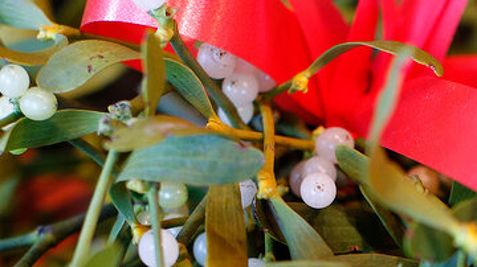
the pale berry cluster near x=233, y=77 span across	1.4 cm
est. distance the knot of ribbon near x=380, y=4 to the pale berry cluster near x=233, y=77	4.4 cm
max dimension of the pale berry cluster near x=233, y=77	2.0 cm
